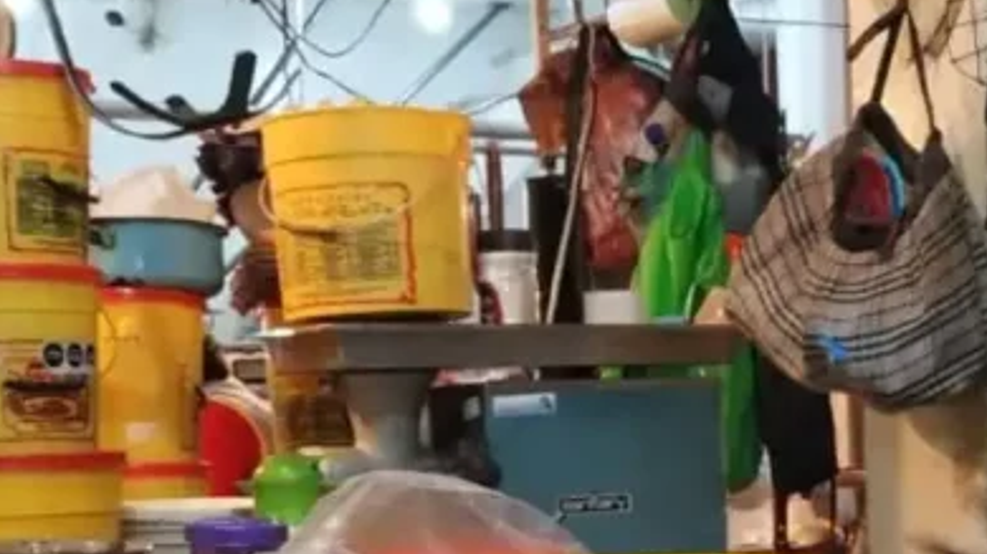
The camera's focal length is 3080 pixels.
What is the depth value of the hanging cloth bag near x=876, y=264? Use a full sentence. The distance between the lens and the hanging cloth bag near x=876, y=264 is 330.5 centimetres.
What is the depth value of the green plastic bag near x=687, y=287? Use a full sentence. The distance between the lens and the green plastic bag near x=687, y=287 is 391.2 centimetres.
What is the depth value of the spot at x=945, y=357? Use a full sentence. The distance between the lens and the spot at x=945, y=357 is 329.9 centimetres.
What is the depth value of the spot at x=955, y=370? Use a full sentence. The distance between the lens and the spot at x=955, y=370 is 330.7 centimetres.
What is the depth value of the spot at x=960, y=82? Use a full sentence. The distance between the lens and the spot at x=960, y=82 is 342.8 centimetres.
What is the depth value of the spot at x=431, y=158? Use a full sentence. The distance between the lens and the spot at x=431, y=158 is 311.8 centimetres.
